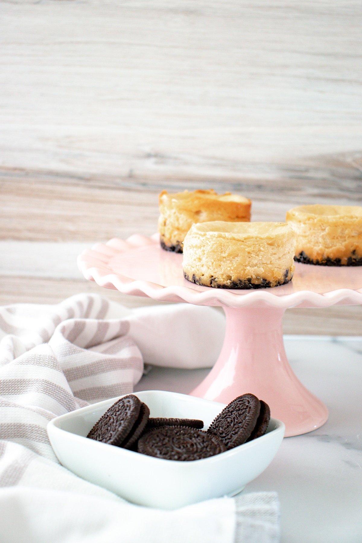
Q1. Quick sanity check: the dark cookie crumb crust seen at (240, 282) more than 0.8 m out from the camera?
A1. No

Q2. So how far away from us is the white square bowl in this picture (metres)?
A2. The camera depth at the white square bowl is 0.400 m.

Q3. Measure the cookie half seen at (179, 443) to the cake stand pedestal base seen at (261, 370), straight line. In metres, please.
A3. Taking depth into account, the cookie half seen at (179, 443) and the cake stand pedestal base seen at (261, 370) are 0.144 m apart.

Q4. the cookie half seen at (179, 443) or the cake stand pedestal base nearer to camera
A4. The cookie half seen at (179, 443) and the cake stand pedestal base differ in depth, and the closer of them is the cookie half.

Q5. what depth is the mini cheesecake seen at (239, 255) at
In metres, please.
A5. From the viewpoint of this photo, the mini cheesecake seen at (239, 255) is 0.487 m away.

